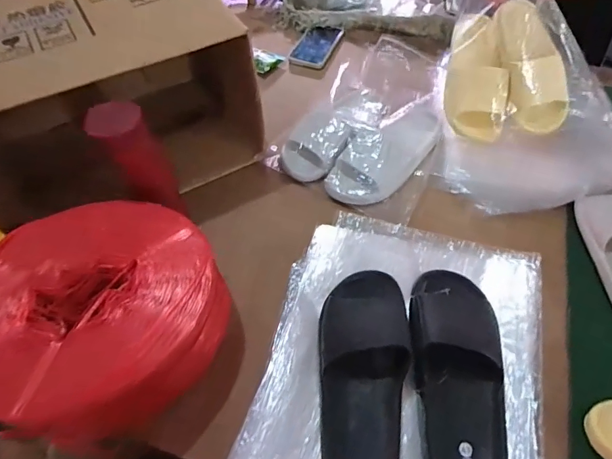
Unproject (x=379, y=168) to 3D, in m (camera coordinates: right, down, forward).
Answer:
(0.128, -0.105, 0.711)

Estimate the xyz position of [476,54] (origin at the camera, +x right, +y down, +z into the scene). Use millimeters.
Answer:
(316, -322, 754)

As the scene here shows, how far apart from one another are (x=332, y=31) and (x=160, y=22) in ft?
1.75

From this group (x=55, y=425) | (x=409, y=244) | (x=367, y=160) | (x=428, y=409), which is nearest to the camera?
(x=55, y=425)

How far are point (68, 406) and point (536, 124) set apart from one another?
80.9cm

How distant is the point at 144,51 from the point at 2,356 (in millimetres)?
395

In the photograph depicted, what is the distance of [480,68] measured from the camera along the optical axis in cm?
74.1

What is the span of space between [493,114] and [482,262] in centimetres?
30.6

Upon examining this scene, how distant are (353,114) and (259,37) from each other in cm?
42.0

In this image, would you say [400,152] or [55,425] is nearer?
[55,425]

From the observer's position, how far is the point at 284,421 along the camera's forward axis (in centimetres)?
49.8

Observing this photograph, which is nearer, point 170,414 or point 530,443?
point 530,443

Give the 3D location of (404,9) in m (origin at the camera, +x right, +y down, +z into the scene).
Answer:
(0.281, -0.617, 1.164)

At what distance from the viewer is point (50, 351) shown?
477 millimetres

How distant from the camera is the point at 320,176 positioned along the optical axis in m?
0.73

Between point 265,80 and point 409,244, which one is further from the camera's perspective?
point 265,80

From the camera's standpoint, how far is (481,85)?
74.3 cm

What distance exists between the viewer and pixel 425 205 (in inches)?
27.58

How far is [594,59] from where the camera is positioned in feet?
3.37

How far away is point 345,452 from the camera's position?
1.543 ft

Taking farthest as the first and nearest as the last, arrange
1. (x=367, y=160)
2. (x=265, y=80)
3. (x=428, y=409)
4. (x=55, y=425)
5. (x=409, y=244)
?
(x=265, y=80)
(x=367, y=160)
(x=409, y=244)
(x=428, y=409)
(x=55, y=425)

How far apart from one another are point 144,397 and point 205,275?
14.3cm

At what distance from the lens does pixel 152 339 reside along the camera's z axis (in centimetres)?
47.5
